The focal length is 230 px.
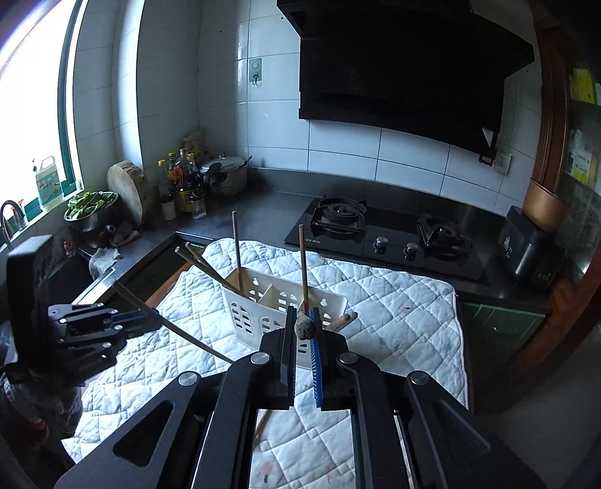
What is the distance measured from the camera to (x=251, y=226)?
2.829ft

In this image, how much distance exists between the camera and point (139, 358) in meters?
0.364

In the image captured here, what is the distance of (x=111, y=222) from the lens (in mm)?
746

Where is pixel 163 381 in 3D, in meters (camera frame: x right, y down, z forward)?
(-0.256, 0.235, 0.334)

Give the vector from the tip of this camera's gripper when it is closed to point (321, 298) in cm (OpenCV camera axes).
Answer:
(3.4, 3.0, 23.2)

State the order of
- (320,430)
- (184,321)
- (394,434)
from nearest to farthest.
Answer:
(394,434), (320,430), (184,321)

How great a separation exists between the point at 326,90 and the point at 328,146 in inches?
11.00

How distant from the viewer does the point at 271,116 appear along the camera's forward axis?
98.0 centimetres

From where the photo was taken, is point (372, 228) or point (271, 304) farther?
point (372, 228)

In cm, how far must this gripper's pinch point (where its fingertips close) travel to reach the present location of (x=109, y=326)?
17.5

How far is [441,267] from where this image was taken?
0.676m

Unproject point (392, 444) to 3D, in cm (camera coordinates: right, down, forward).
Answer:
(2.2, 4.4, 3.8)

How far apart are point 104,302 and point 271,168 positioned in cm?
96.0

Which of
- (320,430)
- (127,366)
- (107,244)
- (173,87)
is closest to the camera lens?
(320,430)

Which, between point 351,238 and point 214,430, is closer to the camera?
point 214,430

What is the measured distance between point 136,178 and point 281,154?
0.700m

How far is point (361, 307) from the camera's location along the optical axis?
0.512 meters

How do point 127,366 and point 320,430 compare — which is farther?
point 127,366

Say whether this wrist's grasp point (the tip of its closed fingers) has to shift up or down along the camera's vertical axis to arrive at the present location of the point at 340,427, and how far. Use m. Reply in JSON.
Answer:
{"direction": "down", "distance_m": 0.238}

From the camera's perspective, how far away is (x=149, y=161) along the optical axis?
853mm

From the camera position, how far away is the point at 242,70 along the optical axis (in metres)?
0.866

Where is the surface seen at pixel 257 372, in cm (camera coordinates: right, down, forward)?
(-1.4, 3.7, 6.7)

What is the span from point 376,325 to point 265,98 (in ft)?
3.553

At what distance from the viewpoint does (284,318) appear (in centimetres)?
32.0

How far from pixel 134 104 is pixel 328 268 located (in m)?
1.072

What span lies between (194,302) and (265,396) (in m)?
0.514

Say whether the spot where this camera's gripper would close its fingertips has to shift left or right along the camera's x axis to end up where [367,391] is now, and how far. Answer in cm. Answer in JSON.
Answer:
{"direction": "right", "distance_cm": 1.9}
